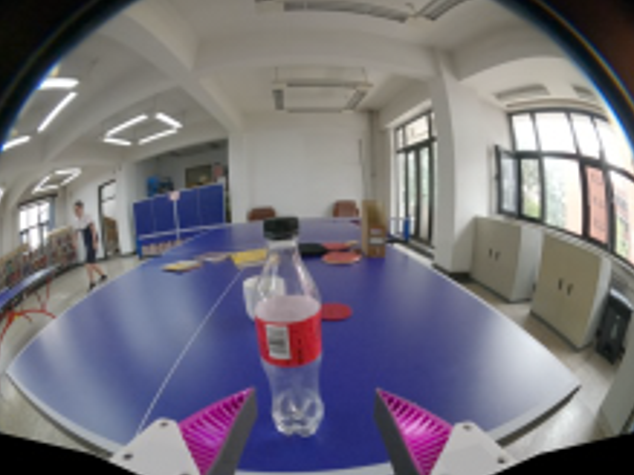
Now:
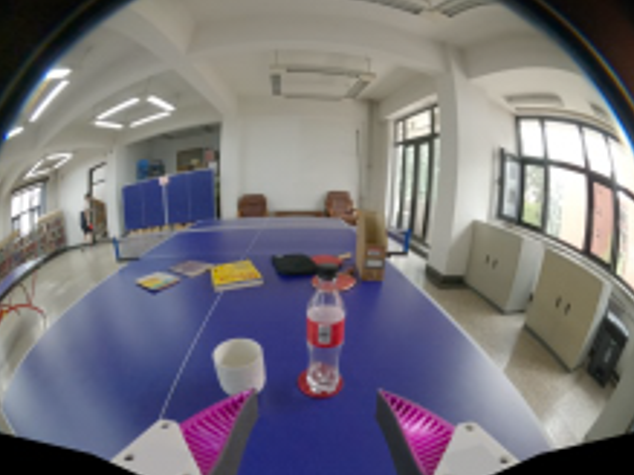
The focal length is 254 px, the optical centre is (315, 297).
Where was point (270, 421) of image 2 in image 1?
hidden
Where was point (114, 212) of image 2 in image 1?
[125, 229]
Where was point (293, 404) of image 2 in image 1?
hidden
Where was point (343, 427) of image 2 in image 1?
[351, 335]
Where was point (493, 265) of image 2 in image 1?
[496, 257]
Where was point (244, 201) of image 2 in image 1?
[254, 214]
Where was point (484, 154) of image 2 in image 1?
[480, 152]
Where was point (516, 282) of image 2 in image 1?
[519, 271]
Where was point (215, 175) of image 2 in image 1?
[224, 189]
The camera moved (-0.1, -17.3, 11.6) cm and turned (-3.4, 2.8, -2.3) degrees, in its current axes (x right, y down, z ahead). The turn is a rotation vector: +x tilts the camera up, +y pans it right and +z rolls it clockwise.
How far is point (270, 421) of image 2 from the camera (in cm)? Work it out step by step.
Match in image 1: hidden, so can't triangulate
Depth by eye ≈ 39.7 cm
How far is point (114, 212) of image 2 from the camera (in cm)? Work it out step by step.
Match in image 1: (125, 229)
Lens distortion: too large to triangulate
Depth by eye ≈ 575.2 cm
